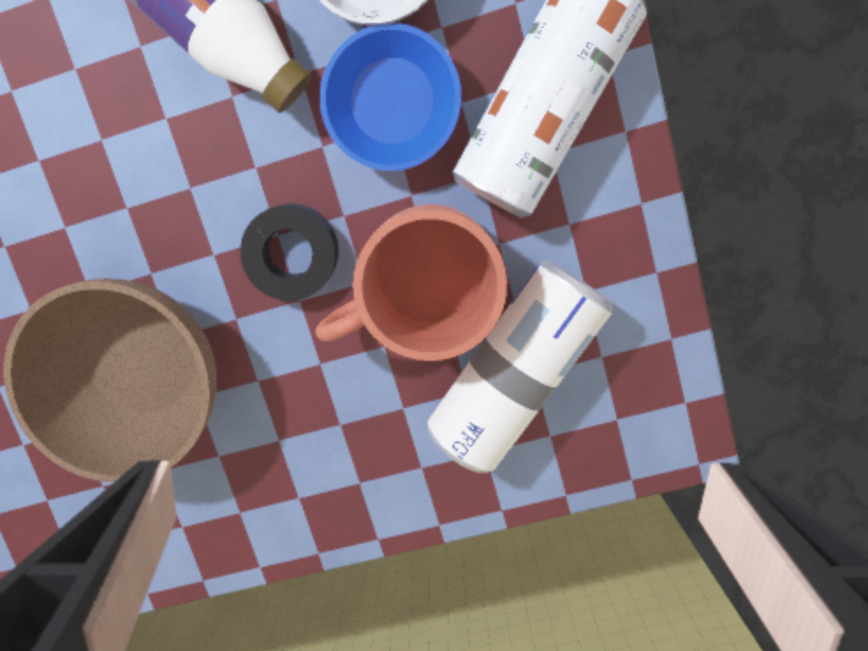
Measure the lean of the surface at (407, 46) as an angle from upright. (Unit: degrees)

30

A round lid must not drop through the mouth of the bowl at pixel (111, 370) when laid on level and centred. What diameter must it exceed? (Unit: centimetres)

12

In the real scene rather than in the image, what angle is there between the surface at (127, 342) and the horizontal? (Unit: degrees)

0

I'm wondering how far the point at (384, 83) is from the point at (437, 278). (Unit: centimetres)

13

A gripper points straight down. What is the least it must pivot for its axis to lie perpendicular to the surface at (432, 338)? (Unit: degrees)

89

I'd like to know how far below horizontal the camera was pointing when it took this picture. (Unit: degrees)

76

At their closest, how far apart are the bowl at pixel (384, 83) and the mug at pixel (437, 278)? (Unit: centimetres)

2

